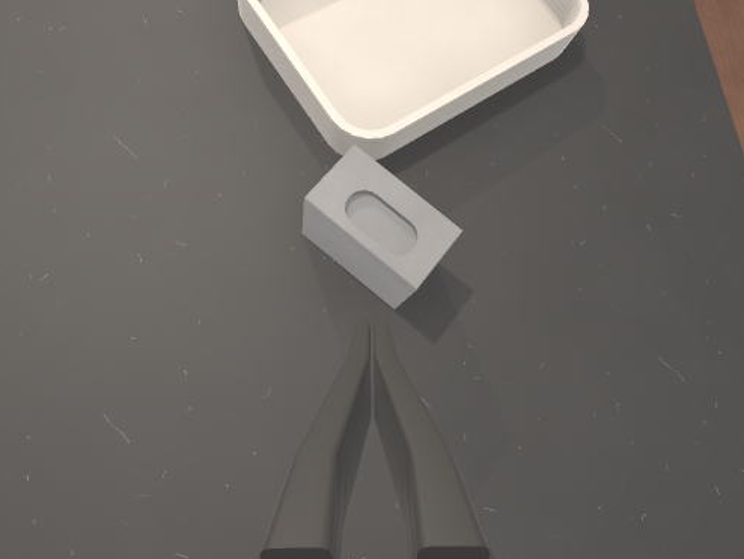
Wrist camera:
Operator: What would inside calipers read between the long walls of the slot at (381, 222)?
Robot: 2.0 cm
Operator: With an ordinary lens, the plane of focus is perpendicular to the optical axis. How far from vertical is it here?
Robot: 75 deg
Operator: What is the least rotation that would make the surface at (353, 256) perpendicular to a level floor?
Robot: 0 deg
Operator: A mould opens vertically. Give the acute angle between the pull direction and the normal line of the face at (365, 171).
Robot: 0 deg
